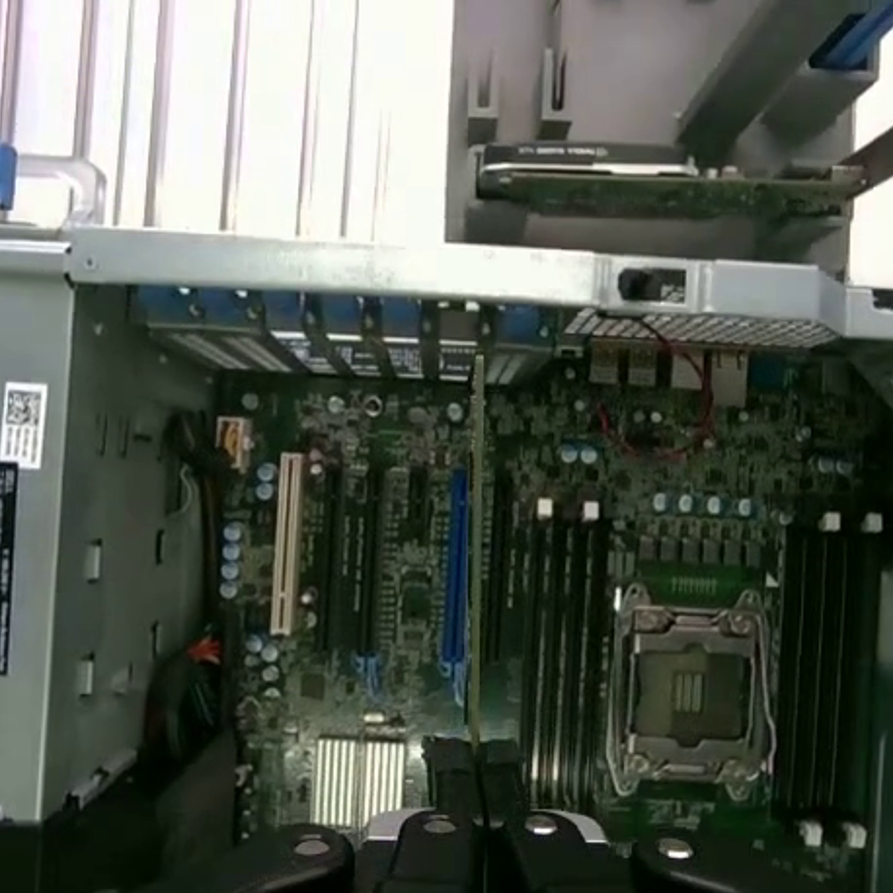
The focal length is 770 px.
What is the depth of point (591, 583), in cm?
37.0
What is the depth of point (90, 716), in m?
0.259
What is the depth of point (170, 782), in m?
0.274
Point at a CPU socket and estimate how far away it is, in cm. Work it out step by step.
Location: (691, 720)
Edges: (688, 781), (694, 609)
Size in pixels = √((694 - 688)² + (781 - 609)²) = 172 px
Real size ≈ 8.3 cm
Depth = focal length · real size / size in pixels = 770 · 8.3 / 172 = 37.2 cm
